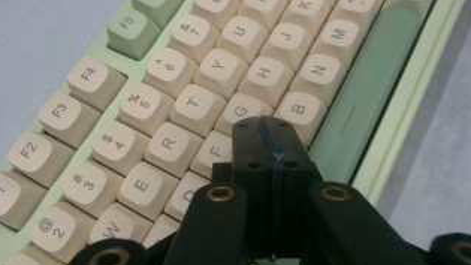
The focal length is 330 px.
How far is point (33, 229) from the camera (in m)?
0.11
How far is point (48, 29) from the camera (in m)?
0.20
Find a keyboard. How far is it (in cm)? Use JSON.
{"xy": [208, 57], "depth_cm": 13.3}
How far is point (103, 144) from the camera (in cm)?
12.3
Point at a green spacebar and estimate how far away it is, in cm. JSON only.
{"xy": [341, 139], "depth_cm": 11.5}
